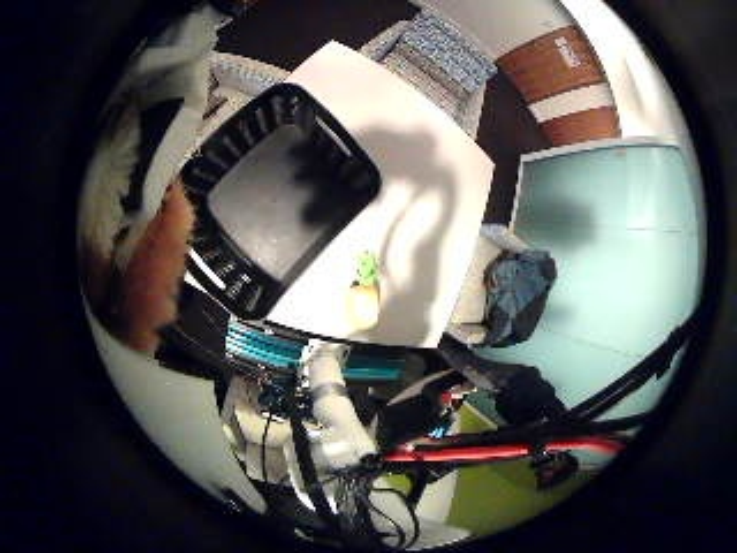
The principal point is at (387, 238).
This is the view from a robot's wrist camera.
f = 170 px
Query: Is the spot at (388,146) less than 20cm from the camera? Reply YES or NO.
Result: NO
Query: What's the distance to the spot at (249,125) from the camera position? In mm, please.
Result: Approximately 238mm.
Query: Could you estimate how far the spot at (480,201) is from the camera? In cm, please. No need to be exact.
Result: 63cm, roughly.
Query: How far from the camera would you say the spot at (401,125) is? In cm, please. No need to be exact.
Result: About 47cm.
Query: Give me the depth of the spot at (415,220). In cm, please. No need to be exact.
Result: Estimated at 50cm.
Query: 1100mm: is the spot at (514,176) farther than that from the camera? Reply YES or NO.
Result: YES
